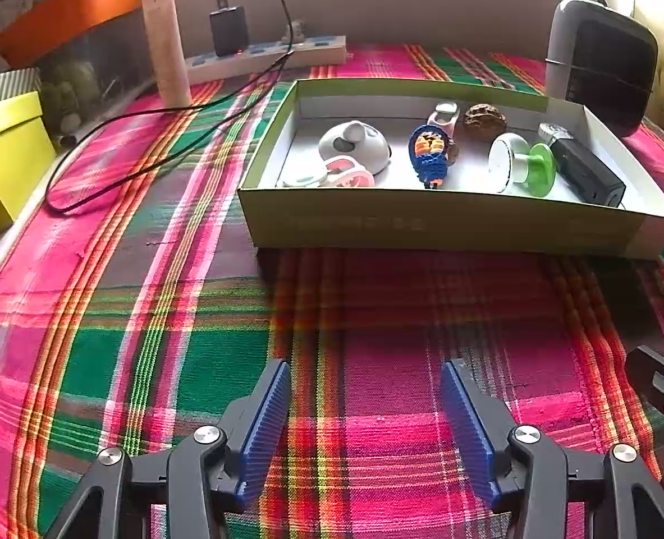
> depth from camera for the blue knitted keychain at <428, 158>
0.173 meters
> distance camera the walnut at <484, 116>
0.205 meters
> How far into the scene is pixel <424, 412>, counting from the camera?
0.112 meters
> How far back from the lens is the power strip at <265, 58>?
0.364 meters
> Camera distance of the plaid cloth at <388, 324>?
0.136 meters
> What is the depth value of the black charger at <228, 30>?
0.355 meters
